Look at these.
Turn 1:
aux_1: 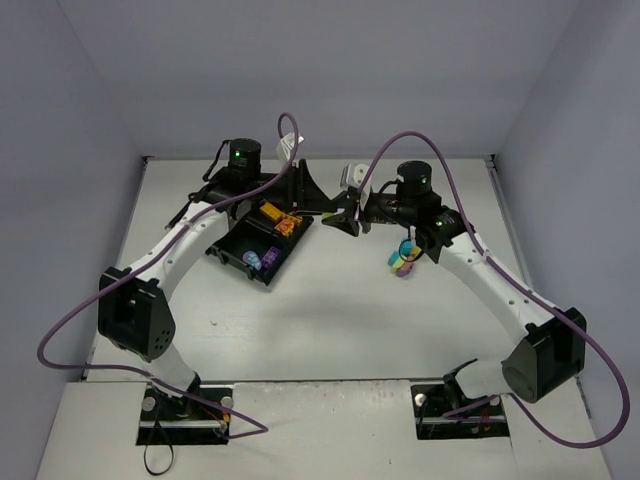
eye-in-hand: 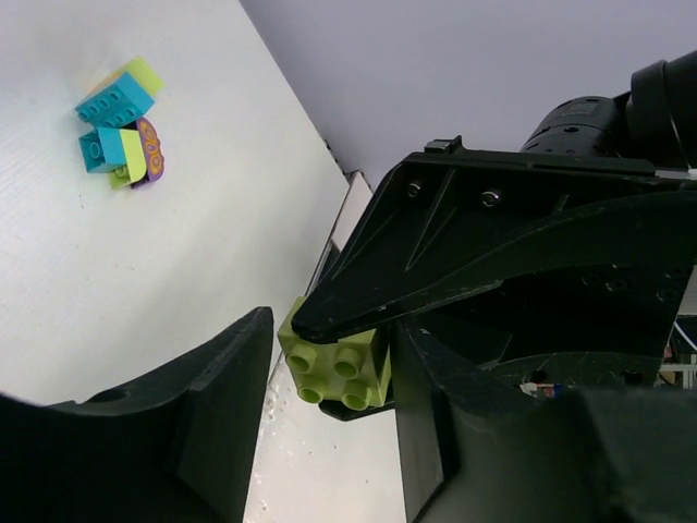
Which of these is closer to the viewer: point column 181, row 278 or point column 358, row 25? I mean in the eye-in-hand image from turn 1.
That would be point column 181, row 278.
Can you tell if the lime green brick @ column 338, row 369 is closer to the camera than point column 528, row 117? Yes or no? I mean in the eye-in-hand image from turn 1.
yes
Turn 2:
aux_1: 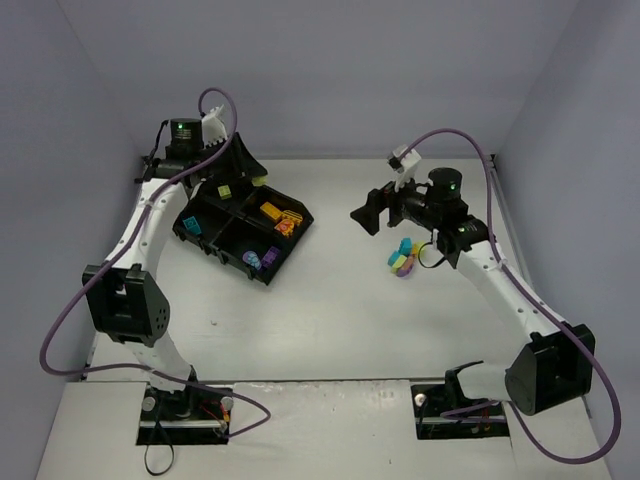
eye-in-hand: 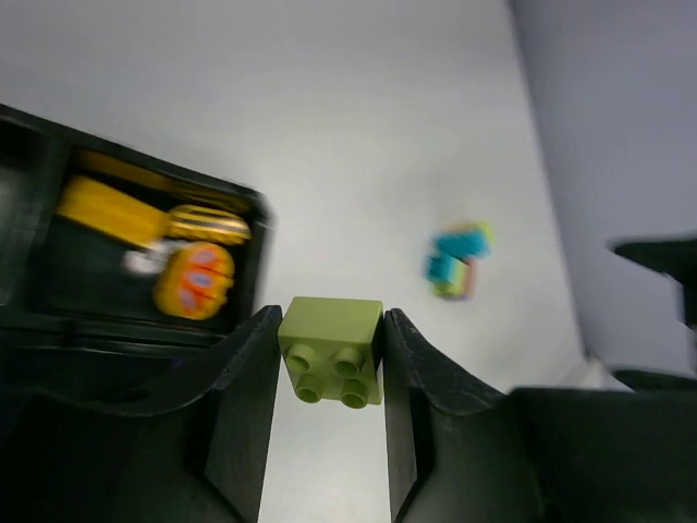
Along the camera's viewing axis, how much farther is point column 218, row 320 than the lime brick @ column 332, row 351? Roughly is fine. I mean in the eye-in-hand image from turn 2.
Looks like 0.23 m.
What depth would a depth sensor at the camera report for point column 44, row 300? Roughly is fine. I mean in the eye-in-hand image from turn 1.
Around 0.33 m.
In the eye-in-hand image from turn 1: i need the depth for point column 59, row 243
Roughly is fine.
0.34 m, roughly.
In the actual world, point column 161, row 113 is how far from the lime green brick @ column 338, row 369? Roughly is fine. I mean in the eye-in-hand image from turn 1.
0.41 m
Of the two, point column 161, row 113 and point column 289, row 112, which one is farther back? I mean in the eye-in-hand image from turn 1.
Point column 289, row 112 is further.
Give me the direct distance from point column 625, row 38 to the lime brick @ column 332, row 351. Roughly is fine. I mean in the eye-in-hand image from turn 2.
My estimate is 0.76 m.
